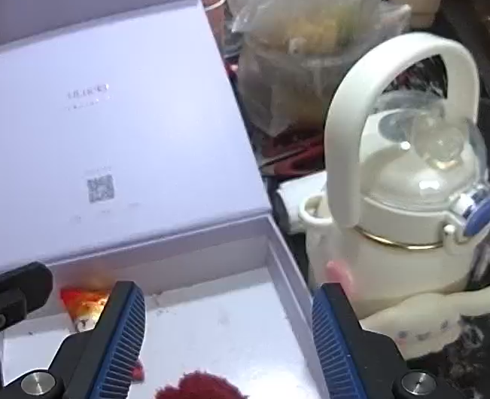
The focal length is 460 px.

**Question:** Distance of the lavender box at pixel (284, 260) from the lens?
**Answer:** 30.0 centimetres

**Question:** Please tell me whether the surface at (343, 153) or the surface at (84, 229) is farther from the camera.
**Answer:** The surface at (84, 229)

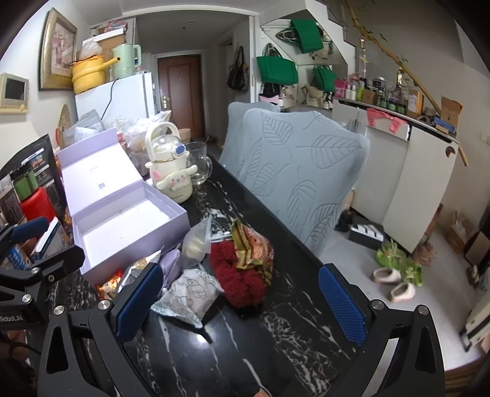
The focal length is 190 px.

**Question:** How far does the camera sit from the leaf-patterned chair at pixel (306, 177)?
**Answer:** 43.9 centimetres

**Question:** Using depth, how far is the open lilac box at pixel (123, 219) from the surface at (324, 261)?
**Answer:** 121.8 centimetres

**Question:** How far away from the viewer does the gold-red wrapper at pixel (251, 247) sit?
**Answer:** 25.1 centimetres

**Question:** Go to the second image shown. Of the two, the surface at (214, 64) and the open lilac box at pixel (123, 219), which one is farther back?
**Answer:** The surface at (214, 64)

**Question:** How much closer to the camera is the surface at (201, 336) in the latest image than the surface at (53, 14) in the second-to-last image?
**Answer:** 16.9 centimetres

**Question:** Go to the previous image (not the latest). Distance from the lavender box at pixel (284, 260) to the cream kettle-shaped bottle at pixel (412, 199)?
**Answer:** 12.3 centimetres

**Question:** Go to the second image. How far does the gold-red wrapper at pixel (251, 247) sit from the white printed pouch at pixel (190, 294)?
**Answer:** 10.2 centimetres

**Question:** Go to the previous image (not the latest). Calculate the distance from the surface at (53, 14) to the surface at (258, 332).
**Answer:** 31.9 centimetres

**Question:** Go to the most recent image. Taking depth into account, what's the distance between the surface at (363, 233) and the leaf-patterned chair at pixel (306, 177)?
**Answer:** 112.1 centimetres

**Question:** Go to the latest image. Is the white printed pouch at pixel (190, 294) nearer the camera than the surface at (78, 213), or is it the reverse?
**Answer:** The white printed pouch at pixel (190, 294)

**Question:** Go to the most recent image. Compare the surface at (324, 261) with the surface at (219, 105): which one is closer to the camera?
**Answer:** The surface at (324, 261)

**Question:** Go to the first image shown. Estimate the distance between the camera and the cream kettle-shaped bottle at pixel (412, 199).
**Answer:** 19.4 centimetres

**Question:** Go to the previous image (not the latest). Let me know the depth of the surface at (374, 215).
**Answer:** 20.1 centimetres

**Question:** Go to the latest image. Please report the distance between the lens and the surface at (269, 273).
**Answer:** 26.1 centimetres

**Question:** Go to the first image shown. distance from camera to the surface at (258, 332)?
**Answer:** 30.9 centimetres

